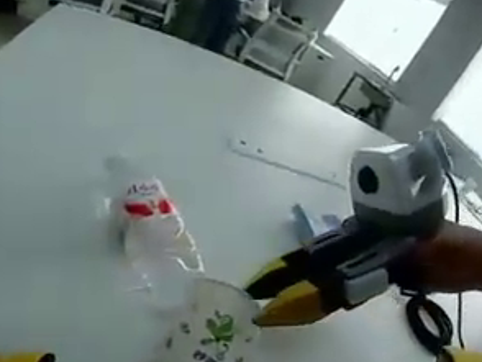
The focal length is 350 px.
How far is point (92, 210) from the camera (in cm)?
32.7
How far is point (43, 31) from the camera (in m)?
0.586
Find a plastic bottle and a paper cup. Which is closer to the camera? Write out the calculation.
Plastic bottle: pixel (161, 253), depth ≈ 28.1 cm
Paper cup: pixel (212, 338), depth ≈ 22.2 cm
Comparison: 22.2 < 28.1
Answer: paper cup
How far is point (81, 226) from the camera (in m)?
0.304
